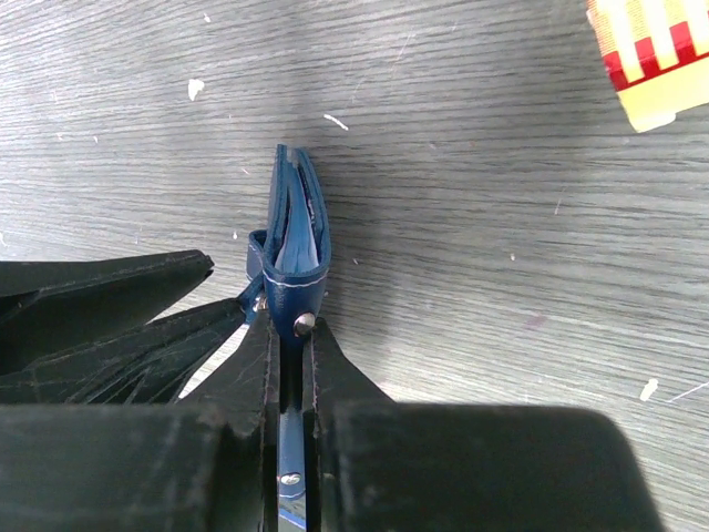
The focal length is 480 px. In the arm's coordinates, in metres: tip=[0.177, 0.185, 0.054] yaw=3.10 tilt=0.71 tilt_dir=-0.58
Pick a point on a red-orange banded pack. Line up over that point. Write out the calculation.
Red-orange banded pack: pixel (685, 49)
Going straight down, the gripper lands at: (365, 266)
Error right in the image ≈ 0.073 m
Error up in the image ≈ 0.082 m
Image right, in the arm's axes = (cos(yaw), sin(yaw)) = (cos(3.10), sin(3.10)) = (-0.999, 0.042)
Image up, in the arm's axes = (-sin(yaw), cos(yaw)) = (-0.042, -0.999)
Move = error right * image right + error up * image up = 0.073 * (-0.999, 0.042) + 0.082 * (-0.042, -0.999) = (-0.076, -0.079) m
New position = tip + move = (0.177, 0.185) + (-0.076, -0.079) = (0.101, 0.106) m
Distance to move = sqrt((-0.076)^2 + (-0.079)^2) = 0.110 m
Lined up before moving (within 0.02 m)? 0.110 >= 0.02, so no
